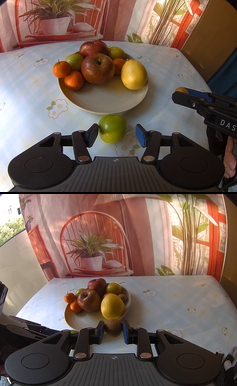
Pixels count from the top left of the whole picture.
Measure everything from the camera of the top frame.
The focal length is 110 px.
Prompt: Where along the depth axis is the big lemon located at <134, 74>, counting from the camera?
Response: 207 mm

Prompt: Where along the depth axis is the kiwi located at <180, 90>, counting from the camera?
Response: 155 mm

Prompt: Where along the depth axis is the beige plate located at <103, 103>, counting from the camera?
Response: 214 mm

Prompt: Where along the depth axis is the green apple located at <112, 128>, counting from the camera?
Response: 153 mm

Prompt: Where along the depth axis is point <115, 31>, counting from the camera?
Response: 450 mm

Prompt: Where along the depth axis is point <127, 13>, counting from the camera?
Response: 372 mm

